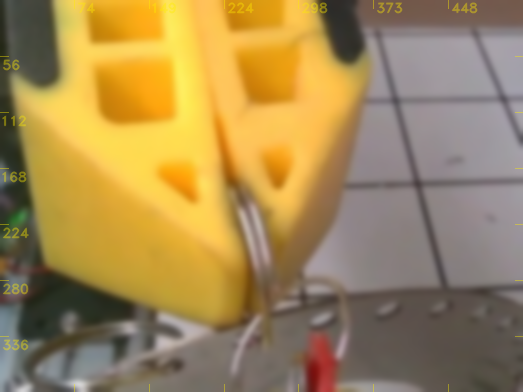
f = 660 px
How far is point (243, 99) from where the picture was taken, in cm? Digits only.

8.9

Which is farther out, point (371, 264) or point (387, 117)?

point (387, 117)

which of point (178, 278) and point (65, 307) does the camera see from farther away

point (65, 307)

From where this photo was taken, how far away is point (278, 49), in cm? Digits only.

9.4

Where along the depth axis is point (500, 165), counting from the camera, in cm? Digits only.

53.0

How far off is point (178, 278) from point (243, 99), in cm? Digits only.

2.5

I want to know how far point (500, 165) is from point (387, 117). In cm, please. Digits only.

10.4

